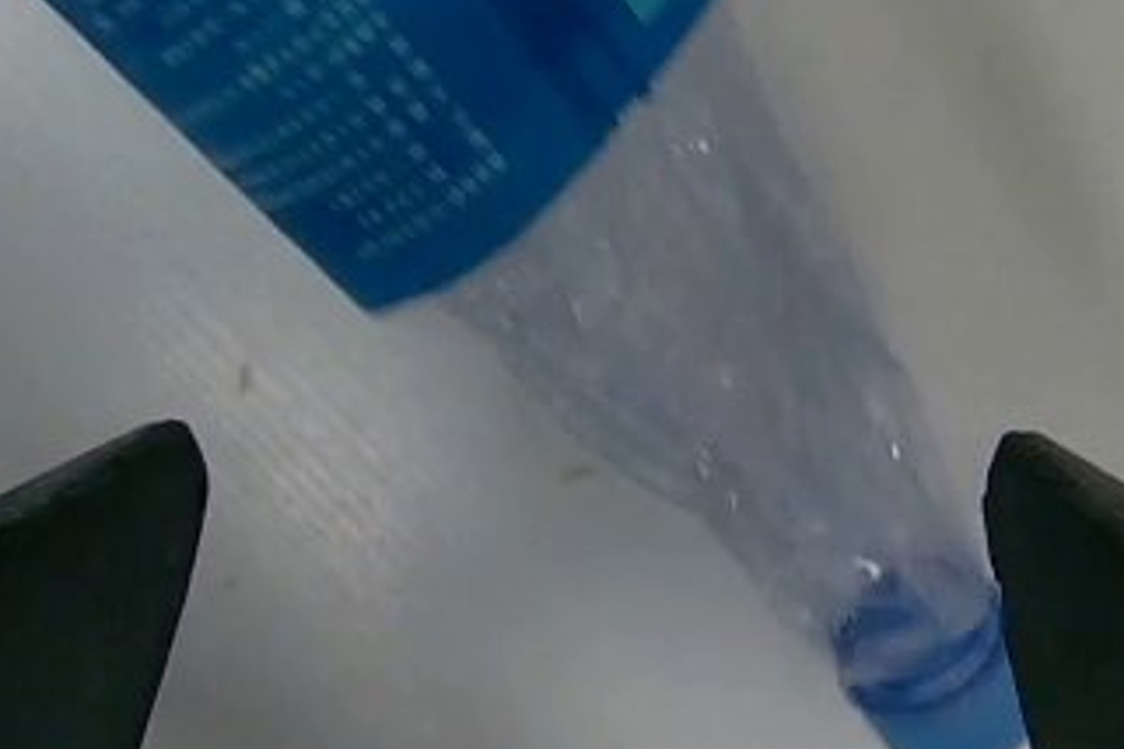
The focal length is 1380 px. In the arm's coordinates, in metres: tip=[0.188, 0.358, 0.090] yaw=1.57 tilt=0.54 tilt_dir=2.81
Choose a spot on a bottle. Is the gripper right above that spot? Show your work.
Bottle: pixel (684, 309)
Spot straight below the gripper: (517, 239)
Error right in the image ≈ 0.027 m
Error up in the image ≈ -0.015 m
Image right, in the arm's axes = (cos(yaw), sin(yaw)) = (cos(1.57), sin(1.57)) = (0.001, 1.000)
Image up, in the arm's axes = (-sin(yaw), cos(yaw)) = (-1.000, 0.001)
Move = error right · image right + error up · image up = 0.027 · (0.001, 1.000) + (-0.015) · (-1.000, 0.001) = (0.015, 0.027) m
New position = tip + move = (0.188, 0.358) + (0.015, 0.027) = (0.203, 0.385) m
Length of the move = √(0.015² + 0.027²) = 0.031 m
Lined up (within 0.02 m)? 0.031 ≥ 0.02, so no
